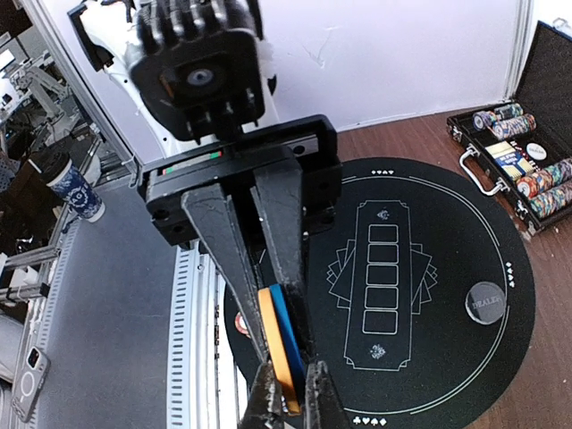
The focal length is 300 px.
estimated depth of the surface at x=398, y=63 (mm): 588
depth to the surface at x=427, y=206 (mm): 470
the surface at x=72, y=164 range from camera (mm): 560
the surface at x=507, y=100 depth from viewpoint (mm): 639
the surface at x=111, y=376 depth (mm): 396
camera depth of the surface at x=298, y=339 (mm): 107
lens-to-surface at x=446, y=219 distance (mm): 446
